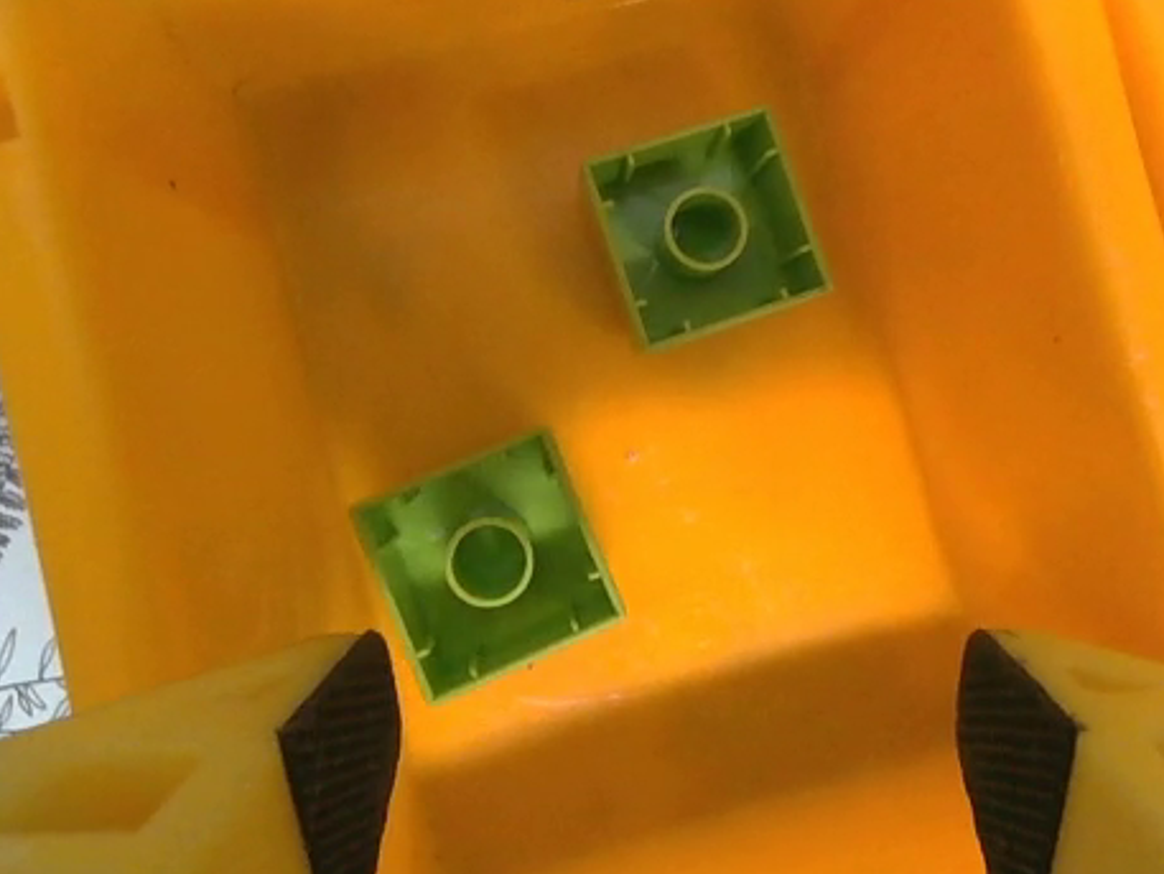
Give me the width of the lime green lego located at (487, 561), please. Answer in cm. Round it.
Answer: I'd estimate 3cm.
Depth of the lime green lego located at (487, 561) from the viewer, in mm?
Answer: The camera is 150mm from the lime green lego located at (487, 561).
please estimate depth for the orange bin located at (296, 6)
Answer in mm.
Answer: Looks like 145mm.
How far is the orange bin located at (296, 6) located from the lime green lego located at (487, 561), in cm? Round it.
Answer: 9cm
